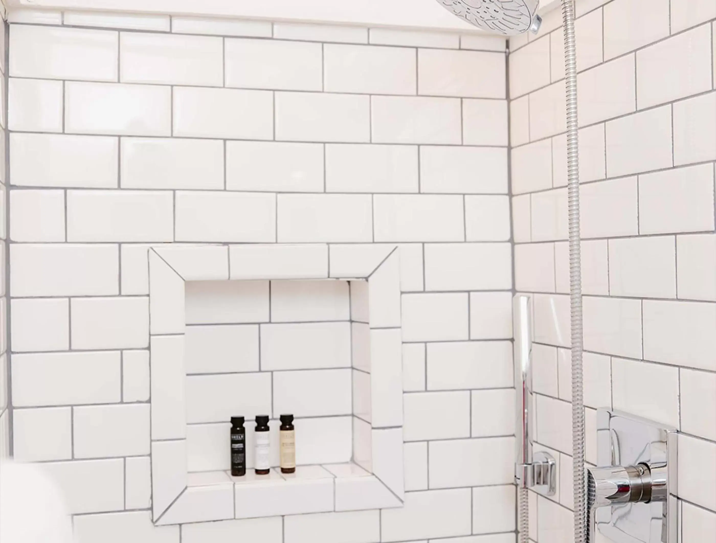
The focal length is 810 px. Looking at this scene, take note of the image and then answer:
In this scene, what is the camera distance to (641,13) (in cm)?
116

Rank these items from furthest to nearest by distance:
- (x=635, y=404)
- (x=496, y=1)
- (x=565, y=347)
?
(x=565, y=347) > (x=635, y=404) > (x=496, y=1)

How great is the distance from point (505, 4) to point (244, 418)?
870 millimetres

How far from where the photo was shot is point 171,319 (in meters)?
1.38

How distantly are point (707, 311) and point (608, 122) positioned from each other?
354 millimetres

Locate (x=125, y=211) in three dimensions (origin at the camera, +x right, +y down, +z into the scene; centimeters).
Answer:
(-39, -10, 137)

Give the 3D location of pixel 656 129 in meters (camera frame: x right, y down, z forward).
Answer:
(0.41, -0.20, 1.12)

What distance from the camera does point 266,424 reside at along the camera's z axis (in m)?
1.46

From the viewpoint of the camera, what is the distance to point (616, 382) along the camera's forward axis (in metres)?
1.22

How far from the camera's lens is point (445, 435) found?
1.50 m

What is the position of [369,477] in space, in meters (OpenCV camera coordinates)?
(0.02, 0.37, 1.45)

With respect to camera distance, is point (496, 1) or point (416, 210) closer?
point (496, 1)

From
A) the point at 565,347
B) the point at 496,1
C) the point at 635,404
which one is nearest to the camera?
the point at 496,1

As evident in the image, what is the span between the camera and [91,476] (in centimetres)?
135

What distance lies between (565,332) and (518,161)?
343mm

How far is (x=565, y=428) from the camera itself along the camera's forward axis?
4.50 ft

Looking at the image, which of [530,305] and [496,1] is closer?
[496,1]

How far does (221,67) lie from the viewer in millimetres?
1413

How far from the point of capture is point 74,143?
1.35 m

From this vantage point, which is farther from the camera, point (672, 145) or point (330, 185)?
point (330, 185)

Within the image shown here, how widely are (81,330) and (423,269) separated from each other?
0.61m

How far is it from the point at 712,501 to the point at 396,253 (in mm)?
673

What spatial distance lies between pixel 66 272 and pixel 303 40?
576mm
